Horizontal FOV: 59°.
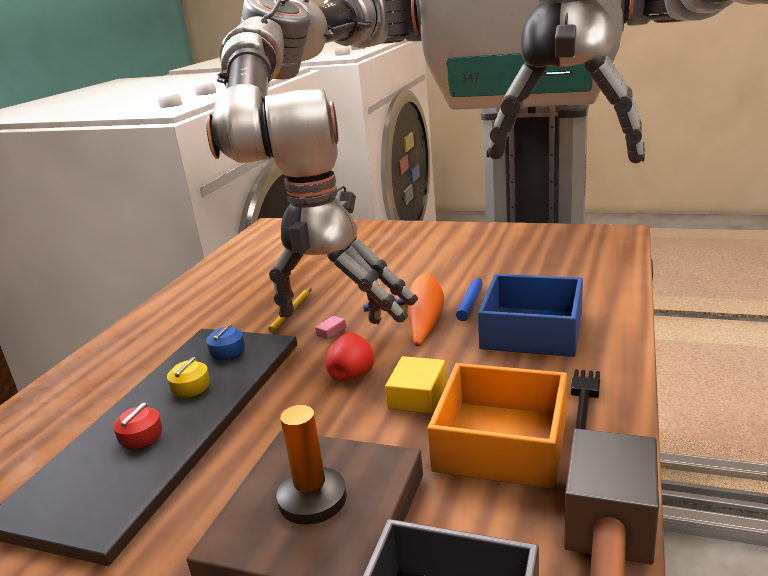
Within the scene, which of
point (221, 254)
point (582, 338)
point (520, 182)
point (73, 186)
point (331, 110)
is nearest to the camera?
point (331, 110)

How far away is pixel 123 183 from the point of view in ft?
5.336

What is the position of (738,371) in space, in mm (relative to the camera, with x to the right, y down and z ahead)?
(1093, 257, 2080)

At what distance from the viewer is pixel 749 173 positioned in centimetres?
320.4

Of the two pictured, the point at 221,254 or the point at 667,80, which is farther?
the point at 667,80

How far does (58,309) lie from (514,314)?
154.7cm

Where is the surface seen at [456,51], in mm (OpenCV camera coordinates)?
(134, -436, 1243)

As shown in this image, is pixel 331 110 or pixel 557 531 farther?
pixel 331 110

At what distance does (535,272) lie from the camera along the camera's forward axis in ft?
3.211

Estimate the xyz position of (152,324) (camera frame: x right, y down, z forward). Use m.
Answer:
(-0.325, 0.051, 0.947)

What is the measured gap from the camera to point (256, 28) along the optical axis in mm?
914

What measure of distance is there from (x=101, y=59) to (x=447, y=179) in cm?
182.9

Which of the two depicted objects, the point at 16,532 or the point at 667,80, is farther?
the point at 667,80

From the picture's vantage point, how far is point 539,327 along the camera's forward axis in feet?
2.493

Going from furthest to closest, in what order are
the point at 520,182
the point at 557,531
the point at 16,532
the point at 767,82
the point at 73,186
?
the point at 767,82
the point at 73,186
the point at 520,182
the point at 16,532
the point at 557,531

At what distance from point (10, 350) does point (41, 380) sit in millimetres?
1395

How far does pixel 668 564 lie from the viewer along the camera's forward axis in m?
1.483

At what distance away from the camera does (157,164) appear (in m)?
1.571

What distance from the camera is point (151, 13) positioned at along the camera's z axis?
3.528m

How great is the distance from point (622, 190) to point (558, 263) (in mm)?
2646

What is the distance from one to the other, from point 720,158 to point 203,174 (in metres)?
2.608

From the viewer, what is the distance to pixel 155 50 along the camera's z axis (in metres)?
3.573

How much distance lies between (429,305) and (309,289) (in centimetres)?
21.4
